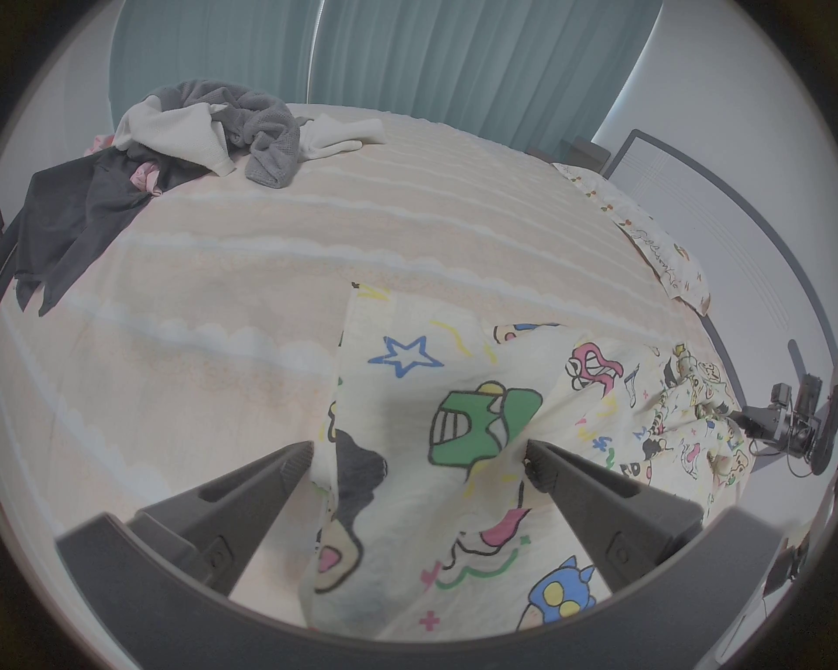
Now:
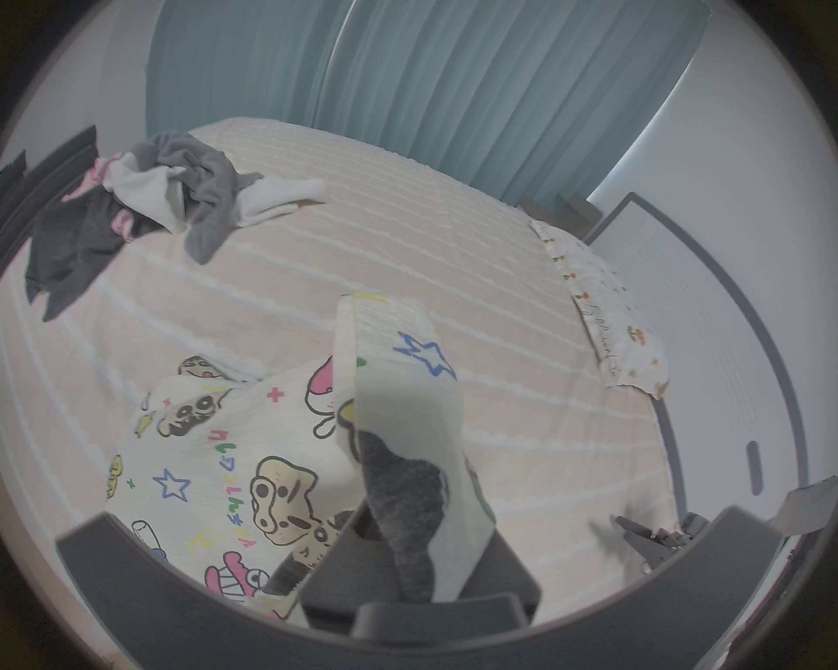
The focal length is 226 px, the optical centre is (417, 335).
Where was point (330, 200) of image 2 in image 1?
[386, 142]
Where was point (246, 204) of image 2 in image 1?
[311, 137]
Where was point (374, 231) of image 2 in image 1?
[449, 164]
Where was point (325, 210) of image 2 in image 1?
[390, 148]
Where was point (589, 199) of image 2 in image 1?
[594, 140]
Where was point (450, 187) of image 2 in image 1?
[471, 138]
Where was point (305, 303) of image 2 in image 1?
[441, 211]
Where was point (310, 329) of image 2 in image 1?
[465, 232]
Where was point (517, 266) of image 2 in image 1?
[567, 198]
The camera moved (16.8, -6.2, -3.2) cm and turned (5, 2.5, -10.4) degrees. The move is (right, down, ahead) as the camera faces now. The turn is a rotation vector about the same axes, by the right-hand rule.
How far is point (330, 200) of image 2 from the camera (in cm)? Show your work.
In image 1: (386, 142)
Lens distortion: too large to triangulate
Depth by eye ≈ 40.5 cm
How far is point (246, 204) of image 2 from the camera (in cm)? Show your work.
In image 1: (311, 137)
Lens distortion: too large to triangulate
Depth by eye ≈ 28.0 cm
